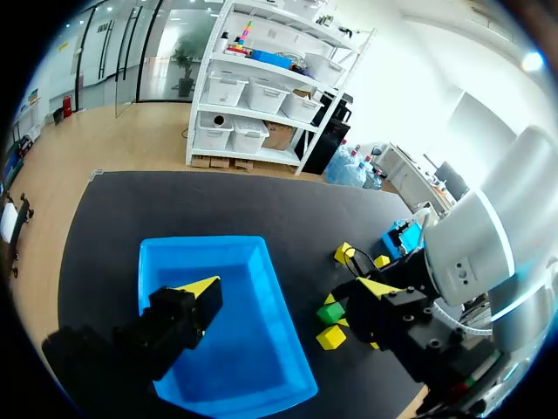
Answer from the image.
| depth reading for the spot at (314,121) | 1.628m. |
| depth reading for the spot at (201,78) | 0.936m. |
| camera-to-spot at (290,311) distance | 0.266m. |
| sensor-to-spot at (275,65) distance | 1.032m. |
| the spot at (383,81) distance to camera | 1.863m. |
| sensor-to-spot at (294,304) distance | 0.276m. |
